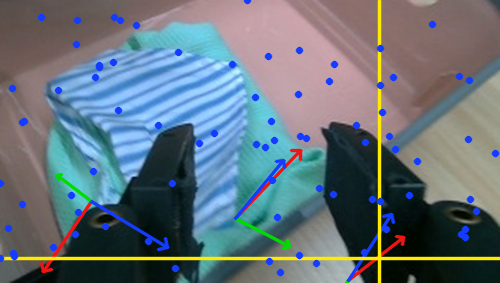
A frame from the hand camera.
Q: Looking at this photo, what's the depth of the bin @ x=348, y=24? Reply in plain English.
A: Depth: 280 millimeters.
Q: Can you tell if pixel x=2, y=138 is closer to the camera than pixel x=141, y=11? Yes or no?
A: Yes.
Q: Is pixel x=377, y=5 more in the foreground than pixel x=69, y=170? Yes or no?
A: No.
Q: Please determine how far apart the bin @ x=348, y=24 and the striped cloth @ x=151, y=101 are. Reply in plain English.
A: approx 164 millimeters
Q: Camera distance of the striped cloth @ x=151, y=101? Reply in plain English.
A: Roughly 200 millimeters from the viewpoint.
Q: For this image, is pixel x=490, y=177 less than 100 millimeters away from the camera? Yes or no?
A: No.
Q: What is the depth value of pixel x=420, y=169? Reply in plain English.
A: About 242 millimeters from the camera.
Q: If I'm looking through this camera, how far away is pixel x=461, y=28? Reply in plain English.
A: Maybe 219 millimeters.
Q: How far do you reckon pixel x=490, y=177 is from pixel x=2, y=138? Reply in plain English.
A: 303 millimeters or so.
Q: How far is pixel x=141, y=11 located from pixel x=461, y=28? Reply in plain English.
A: 206 millimeters
